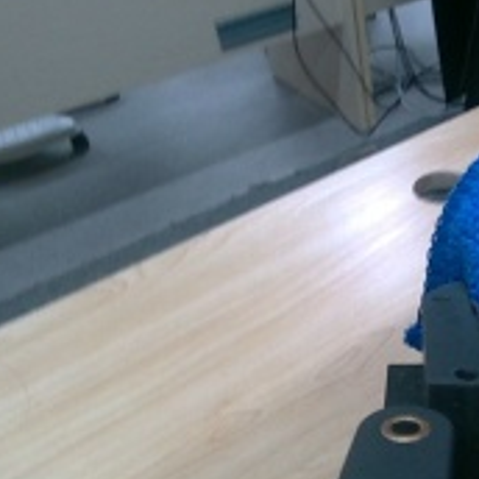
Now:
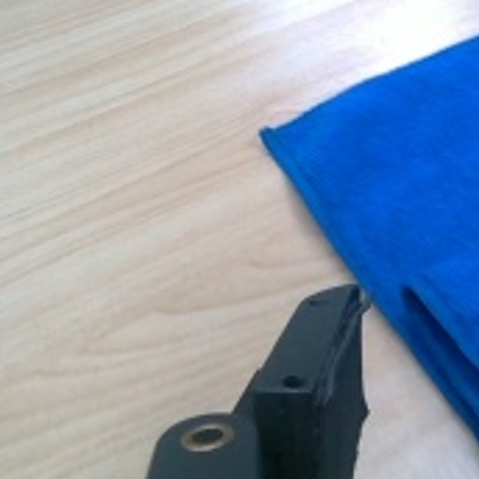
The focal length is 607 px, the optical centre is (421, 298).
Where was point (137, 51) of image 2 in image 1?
[135, 367]
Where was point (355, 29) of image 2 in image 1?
[281, 339]
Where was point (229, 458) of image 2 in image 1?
on the gripper
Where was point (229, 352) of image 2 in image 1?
out of view
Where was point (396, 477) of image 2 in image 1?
out of view
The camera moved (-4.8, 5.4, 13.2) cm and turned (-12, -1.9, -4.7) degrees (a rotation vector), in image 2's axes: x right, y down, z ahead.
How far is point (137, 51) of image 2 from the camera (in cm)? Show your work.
Match in image 1: (135, 367)
Lens distortion: small
Corrected for the turn = (135, 367) rotated by (12, 1.9, 4.7) degrees = (159, 217)
Parallax in y = 217 - 51 = 166 px
Pixels from centre = 217 - 298 = -81 px
Depth = (focal length · move down - pixels from centre · move ahead) / parallax = (607 · 5.4 - (-81) · 13.2) / 166 = (3277.8 - (-1069.2)) / 166 = 4347 / 166 = 26.2 cm
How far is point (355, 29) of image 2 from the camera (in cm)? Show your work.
Match in image 1: (281, 339)
Lens distortion: small
Corrected for the turn = (281, 339) rotated by (12, 1.9, 4.7) degrees = (303, 201)
Parallax in y = 201 - 29 = 172 px
Pixels from centre = 201 - 298 = -97 px
Depth = (focal length · move down - pixels from centre · move ahead) / parallax = (607 · 5.4 - (-97) · 13.2) / 172 = (3277.8 - (-1280.4)) / 172 = 4558.2 / 172 = 26.5 cm
